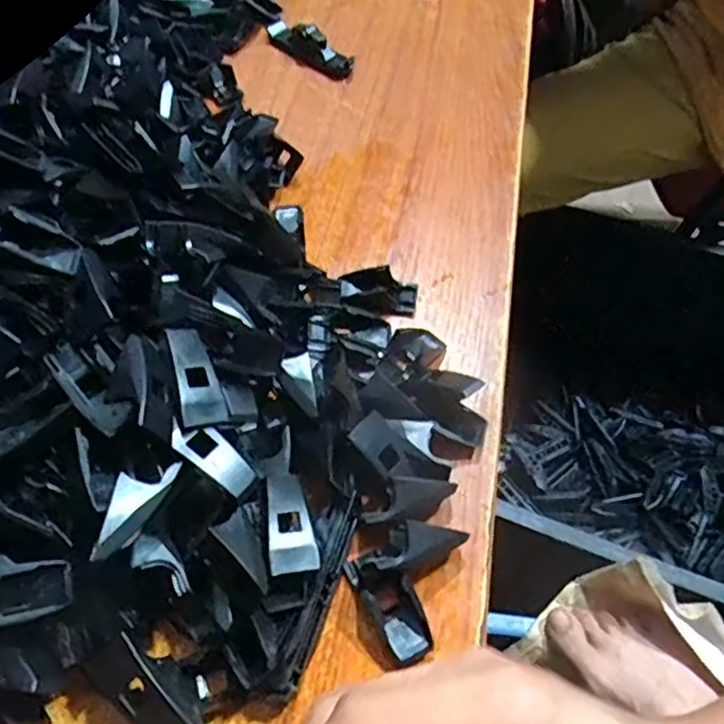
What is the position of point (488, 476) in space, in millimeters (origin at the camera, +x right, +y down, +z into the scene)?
(54, 49, 275)

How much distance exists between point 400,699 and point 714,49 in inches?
25.26

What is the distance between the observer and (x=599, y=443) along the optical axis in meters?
0.817

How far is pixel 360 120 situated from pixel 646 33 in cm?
41.1

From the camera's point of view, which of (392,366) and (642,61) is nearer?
(392,366)

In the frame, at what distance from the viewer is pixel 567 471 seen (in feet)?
2.623

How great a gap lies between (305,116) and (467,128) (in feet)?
0.346

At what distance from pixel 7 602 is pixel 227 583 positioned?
76 millimetres

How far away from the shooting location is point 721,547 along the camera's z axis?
2.532ft

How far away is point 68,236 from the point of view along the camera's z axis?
0.248 m

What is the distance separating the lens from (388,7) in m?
0.489

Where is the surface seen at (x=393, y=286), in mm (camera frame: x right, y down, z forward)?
(16, -39, 326)

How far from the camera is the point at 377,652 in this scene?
9.34 inches

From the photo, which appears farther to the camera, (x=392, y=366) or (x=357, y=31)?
(x=357, y=31)

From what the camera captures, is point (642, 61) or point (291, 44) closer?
point (291, 44)

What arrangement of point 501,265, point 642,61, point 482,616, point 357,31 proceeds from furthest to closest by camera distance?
point 642,61
point 357,31
point 501,265
point 482,616

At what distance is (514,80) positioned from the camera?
43.0cm

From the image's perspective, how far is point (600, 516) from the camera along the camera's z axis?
772 mm

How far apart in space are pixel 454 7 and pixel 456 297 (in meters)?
0.287

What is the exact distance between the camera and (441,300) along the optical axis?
12.89 inches

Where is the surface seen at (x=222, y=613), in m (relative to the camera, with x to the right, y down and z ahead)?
(-0.047, 0.085, 0.218)

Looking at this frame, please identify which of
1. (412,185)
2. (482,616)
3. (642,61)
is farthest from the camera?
(642,61)

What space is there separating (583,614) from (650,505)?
315 millimetres
